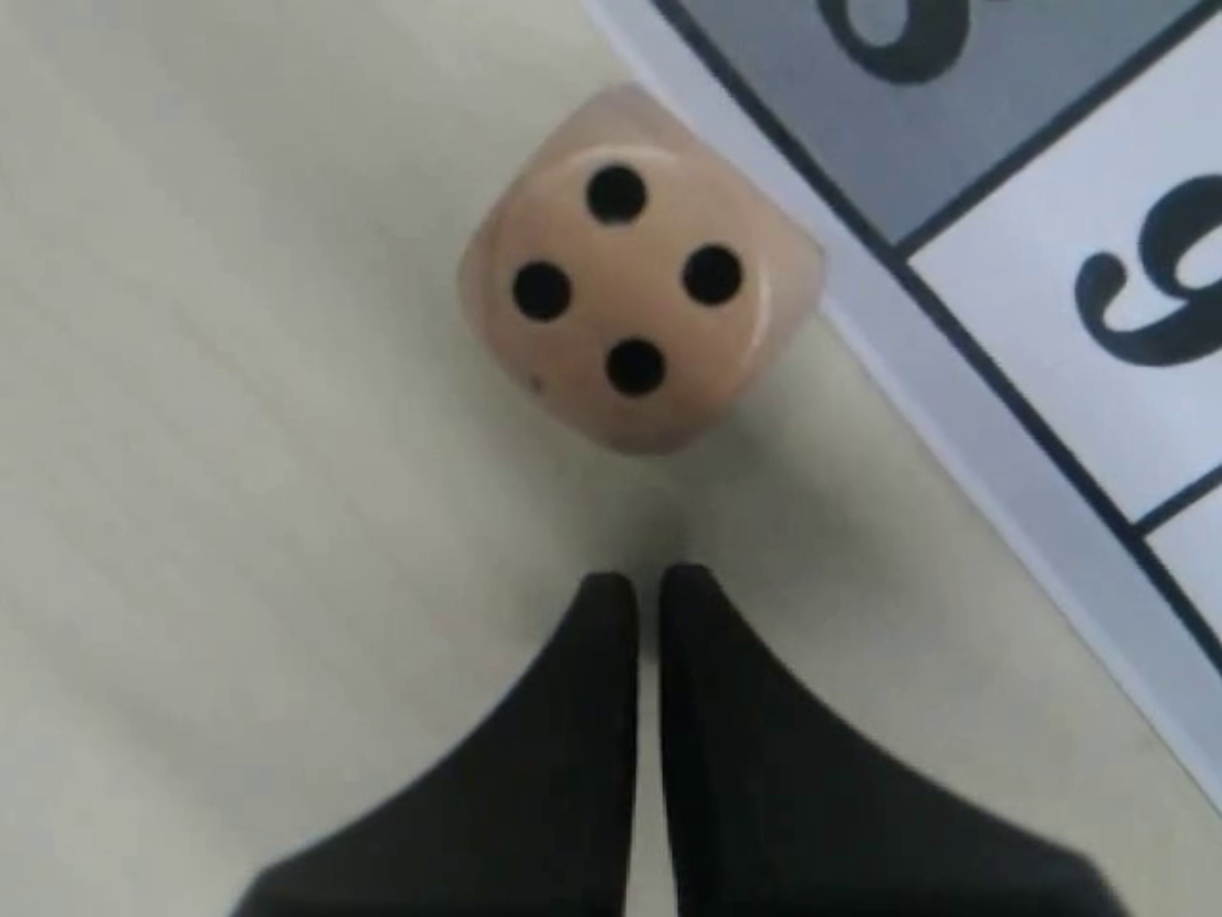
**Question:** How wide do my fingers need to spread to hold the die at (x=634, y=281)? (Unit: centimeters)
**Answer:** 3.0 cm

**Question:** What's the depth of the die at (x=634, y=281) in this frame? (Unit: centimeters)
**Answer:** 8.9 cm

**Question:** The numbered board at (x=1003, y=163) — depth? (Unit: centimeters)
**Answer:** 11.0 cm

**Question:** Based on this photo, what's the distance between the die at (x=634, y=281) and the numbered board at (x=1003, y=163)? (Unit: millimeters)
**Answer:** 51 mm

